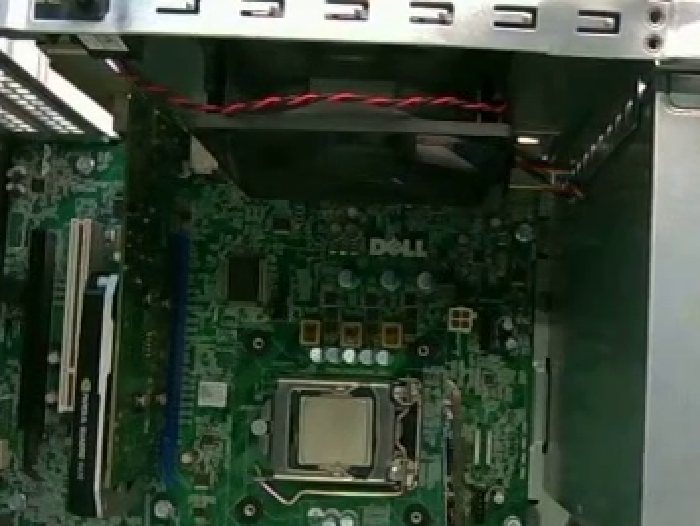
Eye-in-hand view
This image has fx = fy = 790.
I need to know which of the point at x=345, y=386 and the point at x=509, y=145 is farther from the camera.
=> point at x=345, y=386
Which is farther away in this picture, the point at x=54, y=111 or the point at x=289, y=111?
=> point at x=54, y=111
which of the point at x=376, y=54 and the point at x=137, y=390 does the camera see from farther away
=> point at x=137, y=390
The point at x=424, y=473 — depth, in cm? Round it. Leave out the unit.
=> 34
How far are the point at x=345, y=386 and the point at x=137, y=390 from each other, in cm? Round it. Leave out the unit.
=> 9
